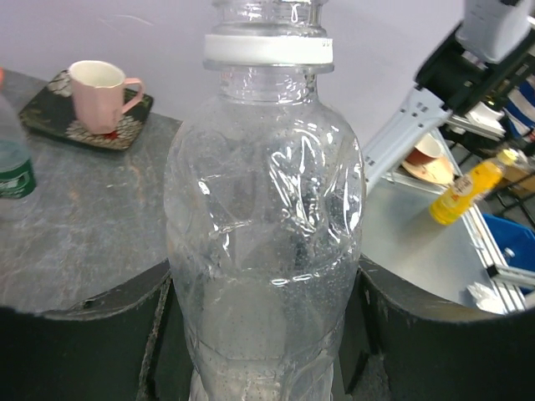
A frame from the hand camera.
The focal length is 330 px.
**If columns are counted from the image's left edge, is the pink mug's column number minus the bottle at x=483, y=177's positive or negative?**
negative

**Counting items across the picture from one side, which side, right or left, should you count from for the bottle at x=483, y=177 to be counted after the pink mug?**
left

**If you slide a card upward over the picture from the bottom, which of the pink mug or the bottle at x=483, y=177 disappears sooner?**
the bottle

